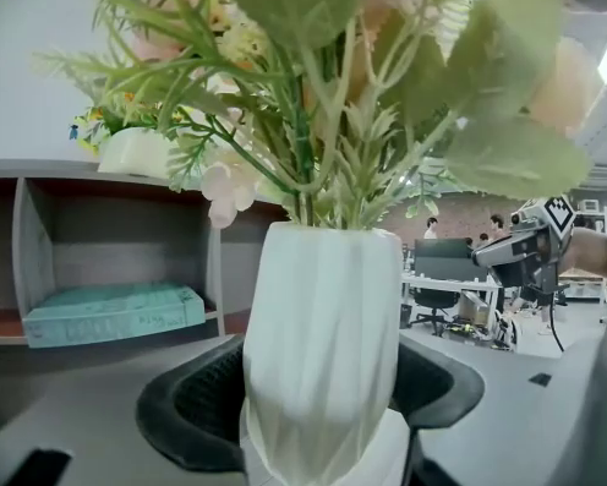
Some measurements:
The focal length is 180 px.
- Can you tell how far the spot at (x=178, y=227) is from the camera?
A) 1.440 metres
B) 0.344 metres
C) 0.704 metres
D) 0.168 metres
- B
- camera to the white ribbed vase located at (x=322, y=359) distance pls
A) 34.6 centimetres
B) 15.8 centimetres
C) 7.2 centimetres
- C
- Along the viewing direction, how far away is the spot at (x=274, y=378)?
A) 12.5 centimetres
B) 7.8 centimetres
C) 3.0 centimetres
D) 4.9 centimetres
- B
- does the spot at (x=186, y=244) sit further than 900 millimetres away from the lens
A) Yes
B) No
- B
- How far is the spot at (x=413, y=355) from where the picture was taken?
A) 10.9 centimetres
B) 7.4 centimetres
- B
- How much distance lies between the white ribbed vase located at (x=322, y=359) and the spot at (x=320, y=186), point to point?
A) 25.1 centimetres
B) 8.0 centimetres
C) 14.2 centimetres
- B
